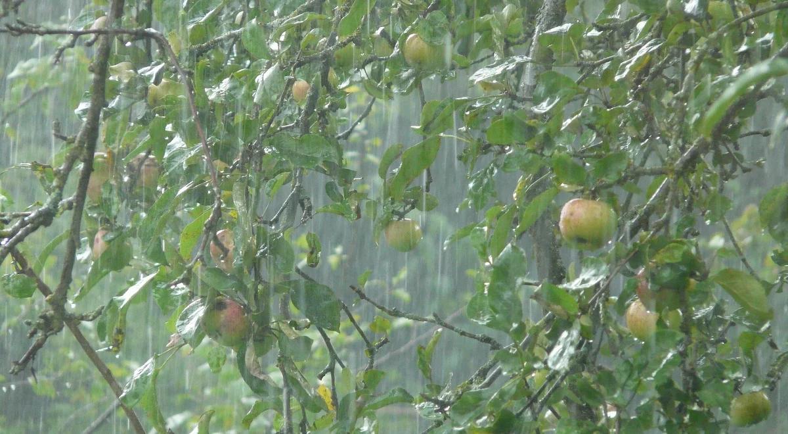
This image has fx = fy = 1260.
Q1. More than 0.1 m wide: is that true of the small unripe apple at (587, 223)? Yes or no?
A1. No

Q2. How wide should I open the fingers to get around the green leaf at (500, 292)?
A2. Looks like 0.05 m.

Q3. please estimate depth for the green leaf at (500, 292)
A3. The camera is 1.32 m from the green leaf at (500, 292).

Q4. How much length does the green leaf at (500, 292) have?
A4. Best guess, 0.09 m.

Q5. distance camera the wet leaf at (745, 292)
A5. Maybe 1.31 m.

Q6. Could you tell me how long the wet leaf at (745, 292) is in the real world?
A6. Estimated 0.07 m.

